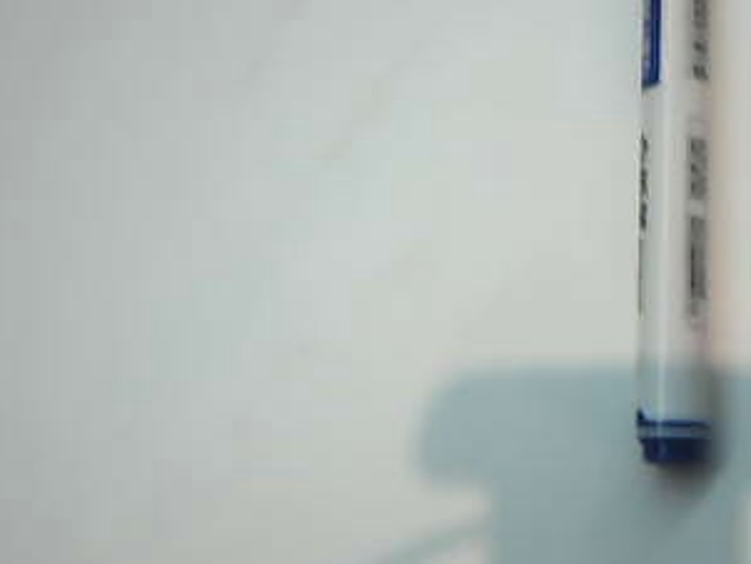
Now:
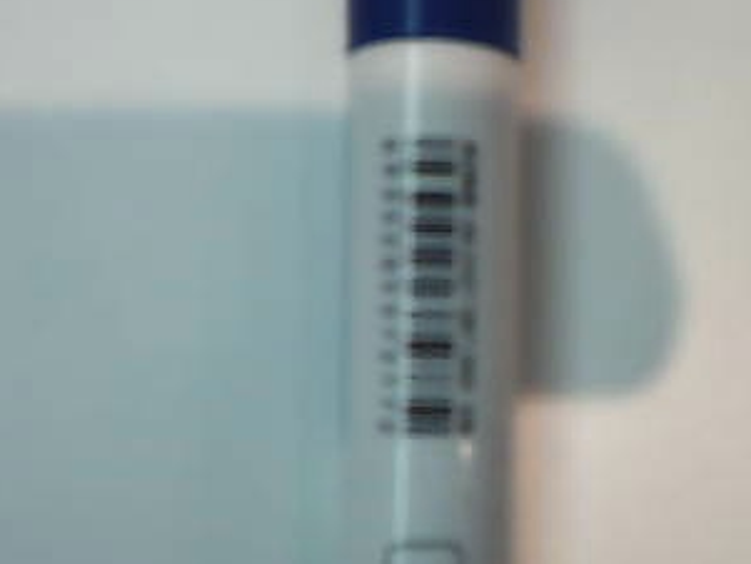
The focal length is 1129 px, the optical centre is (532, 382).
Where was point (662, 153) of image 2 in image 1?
out of view
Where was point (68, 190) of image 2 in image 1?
out of view
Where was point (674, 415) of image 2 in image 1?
out of view
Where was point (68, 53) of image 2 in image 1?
out of view
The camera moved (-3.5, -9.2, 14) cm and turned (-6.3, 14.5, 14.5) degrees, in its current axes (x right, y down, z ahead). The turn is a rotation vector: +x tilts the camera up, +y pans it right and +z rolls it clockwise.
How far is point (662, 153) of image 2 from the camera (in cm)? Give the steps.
Same point in image 1: out of view, so can't triangulate
Depth ≈ 10.4 cm
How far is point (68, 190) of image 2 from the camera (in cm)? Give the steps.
Same point in image 1: out of view, so can't triangulate
Depth ≈ 10.3 cm
